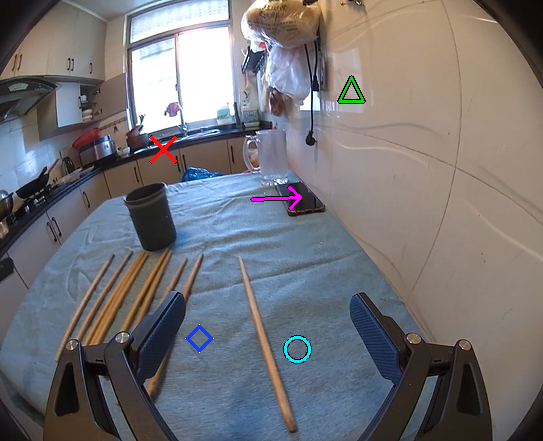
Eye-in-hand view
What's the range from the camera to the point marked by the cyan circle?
Seen from the camera, the point marked by the cyan circle lies at a depth of 18 centimeters.

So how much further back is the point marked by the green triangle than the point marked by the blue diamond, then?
Subtracting the depth of the point marked by the blue diamond from that of the point marked by the green triangle gives 22 centimeters.

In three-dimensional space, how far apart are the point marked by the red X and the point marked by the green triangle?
Measured in 3D, the distance from the point marked by the red X to the point marked by the green triangle is 140 centimeters.

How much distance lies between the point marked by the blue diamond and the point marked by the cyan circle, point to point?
The direct distance between the point marked by the blue diamond and the point marked by the cyan circle works out to 10 centimeters.

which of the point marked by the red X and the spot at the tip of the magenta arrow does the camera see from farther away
Of the two, the point marked by the red X and the spot at the tip of the magenta arrow, the farther is the point marked by the red X.

